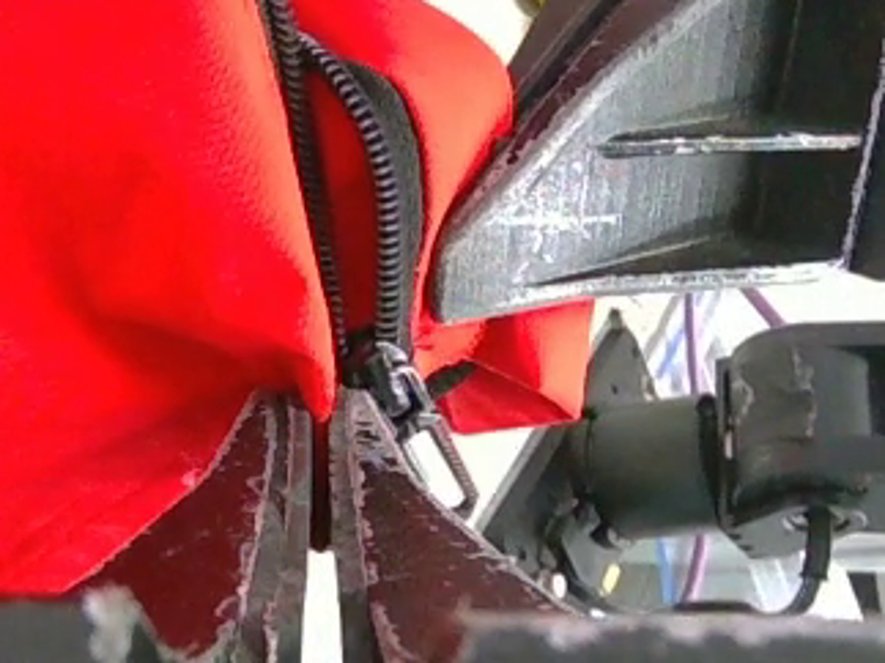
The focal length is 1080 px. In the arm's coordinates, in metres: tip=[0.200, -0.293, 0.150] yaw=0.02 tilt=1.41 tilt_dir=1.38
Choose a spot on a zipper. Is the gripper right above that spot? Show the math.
Zipper: pixel (371, 357)
Going straight down, the gripper lands at: (322, 414)
Offset right in the picture ≈ -0.003 m
Offset up in the picture ≈ 0.005 m
Picture right, in the arm's axes = (cos(yaw), sin(yaw)) = (cos(0.02), sin(0.02)) = (1.000, 0.020)
Picture up, in the arm's axes = (-sin(yaw), cos(yaw)) = (-0.020, 1.000)
Move = offset right × picture right + offset up × picture up = -0.003 × (1.000, 0.020) + 0.005 × (-0.020, 1.000) = (-0.003, 0.005) m
New position = tip + move = (0.200, -0.293) + (-0.003, 0.005) = (0.197, -0.288) m
Length of the move = √((-0.003)² + 0.005²) = 0.006 m
Lined up (within 0.02 m)? 0.006 < 0.02, so yes
